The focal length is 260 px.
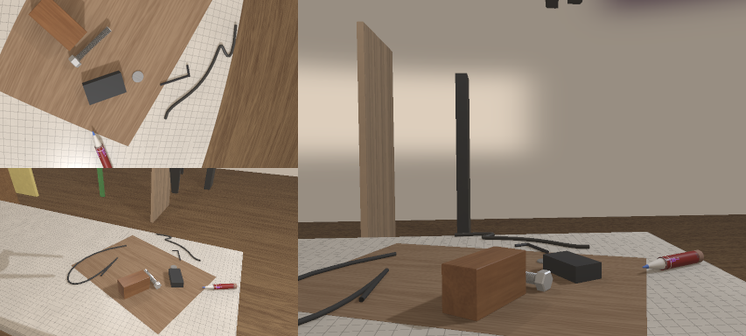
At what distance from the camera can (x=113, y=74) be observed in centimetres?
41.8

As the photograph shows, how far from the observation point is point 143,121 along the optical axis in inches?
18.52

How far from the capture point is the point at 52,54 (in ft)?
1.271

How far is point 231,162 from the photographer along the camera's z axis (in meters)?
1.450

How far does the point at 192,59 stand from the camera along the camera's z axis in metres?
0.470

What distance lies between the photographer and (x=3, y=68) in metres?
0.366

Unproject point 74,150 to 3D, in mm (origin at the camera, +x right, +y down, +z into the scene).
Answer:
(-134, 119, 441)

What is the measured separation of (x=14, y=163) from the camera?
40.9cm

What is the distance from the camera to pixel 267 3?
124.7cm

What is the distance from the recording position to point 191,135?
51.5 cm
